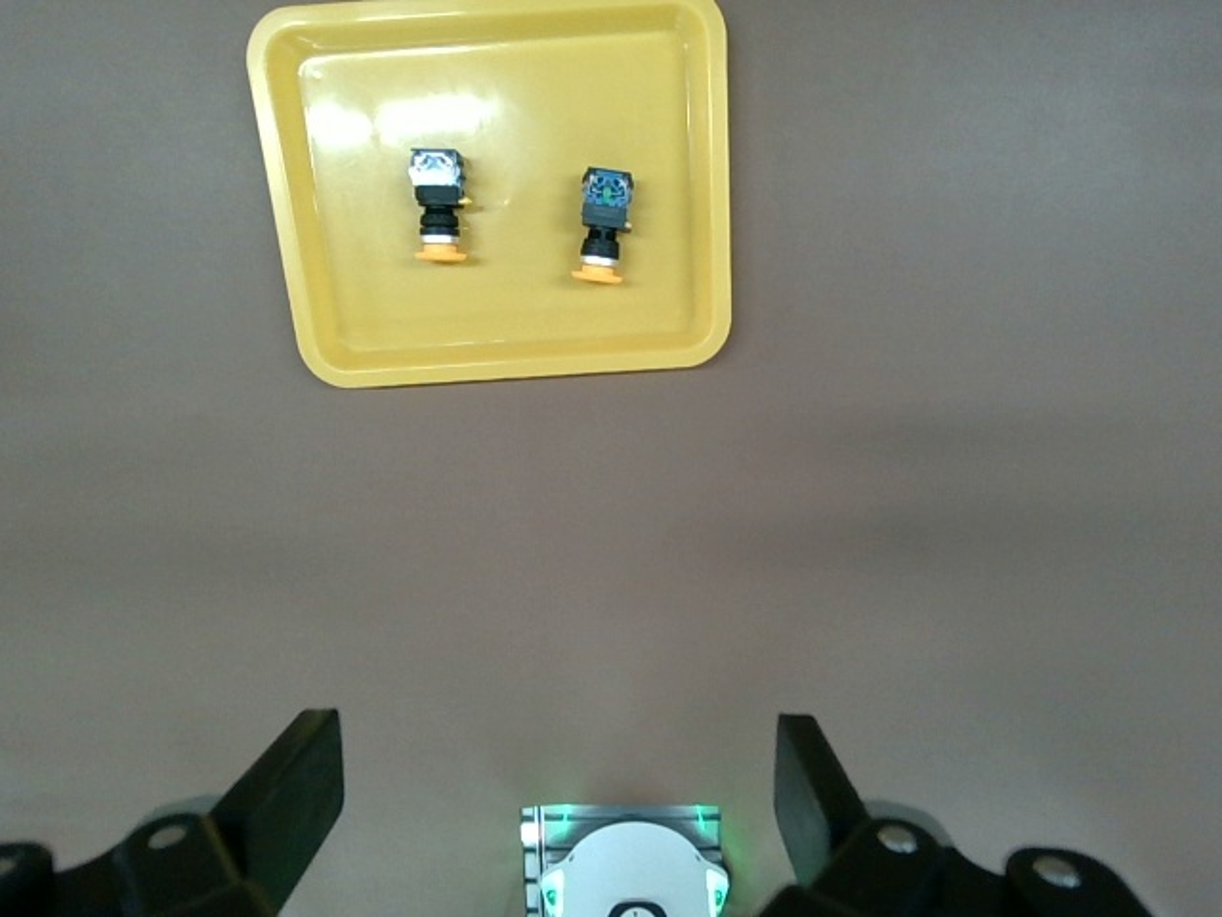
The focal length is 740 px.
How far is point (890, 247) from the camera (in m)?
0.571
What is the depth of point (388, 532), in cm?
64.1
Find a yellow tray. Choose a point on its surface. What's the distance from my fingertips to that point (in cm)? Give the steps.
Where the fingertips would meet: at (567, 730), depth ≈ 16.4 cm
Yellow tray: at (516, 365), depth ≈ 58.1 cm
Forward = object depth - fingertip depth = 58.1 - 16.4 = 41.7 cm
Right of the fingertips ≈ -6.7 cm
Down from the fingertips ≈ -13.5 cm
Distance = √(forward² + right² + down²) = √(41.7² + (-6.7)² + (-13.5)²) = 44.3 cm
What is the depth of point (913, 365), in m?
0.597
